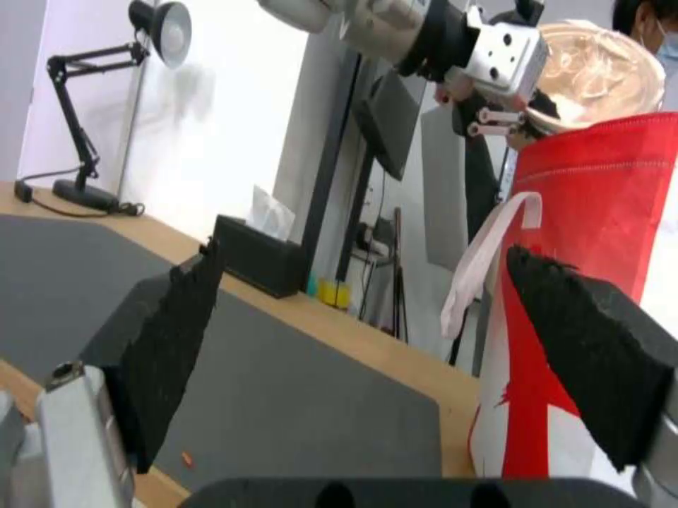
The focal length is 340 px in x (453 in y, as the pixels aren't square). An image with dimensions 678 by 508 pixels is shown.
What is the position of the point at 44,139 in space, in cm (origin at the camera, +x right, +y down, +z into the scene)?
(-100.8, -30.3, 115.9)

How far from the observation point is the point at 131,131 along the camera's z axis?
112.1 cm

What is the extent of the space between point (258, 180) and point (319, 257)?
14.49 inches

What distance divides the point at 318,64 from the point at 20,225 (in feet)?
2.573

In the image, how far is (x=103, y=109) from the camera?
110.8 centimetres

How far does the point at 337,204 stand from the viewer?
53.12 inches

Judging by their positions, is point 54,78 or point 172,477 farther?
point 54,78

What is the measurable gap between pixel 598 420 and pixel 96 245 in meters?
0.780

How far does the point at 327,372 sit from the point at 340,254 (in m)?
1.040

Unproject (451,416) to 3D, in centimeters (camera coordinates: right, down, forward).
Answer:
(18.4, 19.7, 56.3)

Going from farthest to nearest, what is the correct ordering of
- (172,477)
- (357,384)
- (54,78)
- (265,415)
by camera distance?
(54,78), (357,384), (265,415), (172,477)

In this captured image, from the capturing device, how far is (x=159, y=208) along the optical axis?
3.601 feet

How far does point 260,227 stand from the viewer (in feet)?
2.769

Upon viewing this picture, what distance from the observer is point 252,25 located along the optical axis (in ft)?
3.298

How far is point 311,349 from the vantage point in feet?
1.943

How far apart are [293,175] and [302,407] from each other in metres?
0.742

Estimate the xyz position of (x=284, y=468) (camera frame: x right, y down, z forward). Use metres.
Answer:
(-0.053, 0.152, 0.327)

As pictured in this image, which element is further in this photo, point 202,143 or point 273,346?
point 202,143

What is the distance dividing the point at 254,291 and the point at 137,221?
43.3 centimetres

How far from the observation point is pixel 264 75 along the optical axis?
0.995 meters

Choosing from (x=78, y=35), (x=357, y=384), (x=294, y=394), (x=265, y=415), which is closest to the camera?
(x=265, y=415)

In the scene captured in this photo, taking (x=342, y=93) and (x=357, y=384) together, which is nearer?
(x=357, y=384)

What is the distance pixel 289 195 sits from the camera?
108.7 cm
